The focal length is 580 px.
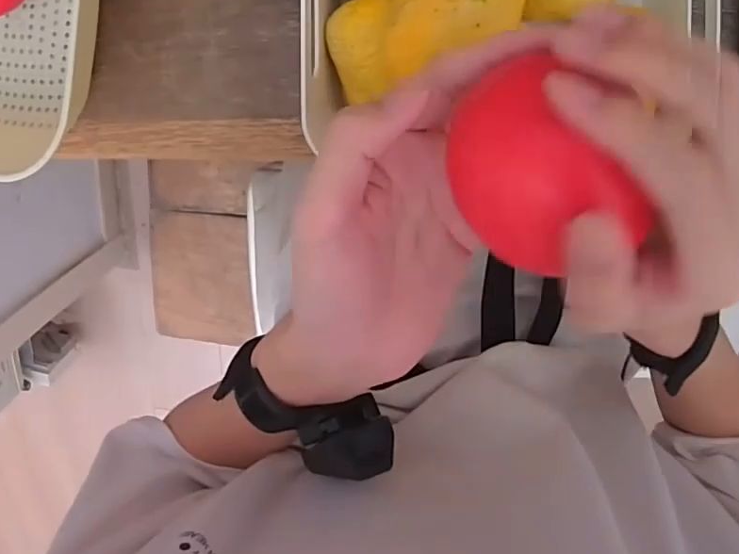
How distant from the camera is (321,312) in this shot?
221 millimetres

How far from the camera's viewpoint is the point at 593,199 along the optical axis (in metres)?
0.171

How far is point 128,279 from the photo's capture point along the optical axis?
1.308 m

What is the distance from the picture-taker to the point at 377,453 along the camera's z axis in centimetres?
27.7

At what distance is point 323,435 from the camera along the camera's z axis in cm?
29.0

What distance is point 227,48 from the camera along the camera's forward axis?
382 millimetres
